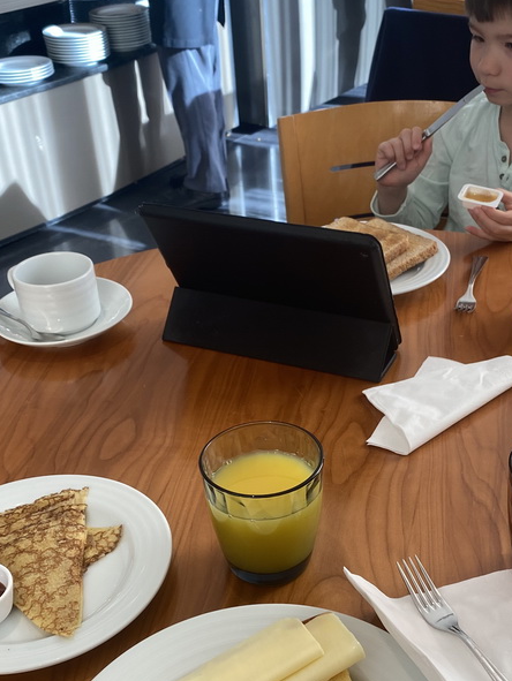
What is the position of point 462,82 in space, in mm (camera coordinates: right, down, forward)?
(614, -756, 2500)

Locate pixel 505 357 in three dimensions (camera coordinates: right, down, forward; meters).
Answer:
(0.36, 0.02, 1.16)

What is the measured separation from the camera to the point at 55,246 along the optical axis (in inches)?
149

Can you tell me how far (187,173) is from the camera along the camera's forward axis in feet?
13.9

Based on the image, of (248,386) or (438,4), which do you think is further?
(438,4)

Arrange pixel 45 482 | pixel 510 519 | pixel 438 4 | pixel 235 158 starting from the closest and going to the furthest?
pixel 510 519
pixel 45 482
pixel 438 4
pixel 235 158

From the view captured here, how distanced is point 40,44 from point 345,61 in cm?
208

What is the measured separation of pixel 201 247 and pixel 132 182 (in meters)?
3.25

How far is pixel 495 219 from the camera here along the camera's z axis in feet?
4.76

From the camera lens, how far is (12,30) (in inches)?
159

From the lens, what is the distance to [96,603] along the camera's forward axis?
2.76 feet

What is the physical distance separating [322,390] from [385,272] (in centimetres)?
20

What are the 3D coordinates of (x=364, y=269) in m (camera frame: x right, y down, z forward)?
(0.14, -0.09, 1.08)

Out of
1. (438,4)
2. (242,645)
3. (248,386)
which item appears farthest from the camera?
(438,4)

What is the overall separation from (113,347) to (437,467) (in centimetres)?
58

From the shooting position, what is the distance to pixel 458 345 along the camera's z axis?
125cm

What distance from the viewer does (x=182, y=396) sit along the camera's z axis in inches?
47.0

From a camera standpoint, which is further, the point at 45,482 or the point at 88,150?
the point at 88,150

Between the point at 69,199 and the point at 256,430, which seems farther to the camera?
the point at 69,199

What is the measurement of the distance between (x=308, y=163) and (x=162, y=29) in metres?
2.06

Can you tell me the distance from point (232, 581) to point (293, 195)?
4.54ft

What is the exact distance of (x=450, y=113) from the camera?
166 centimetres

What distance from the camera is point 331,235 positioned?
1074 mm
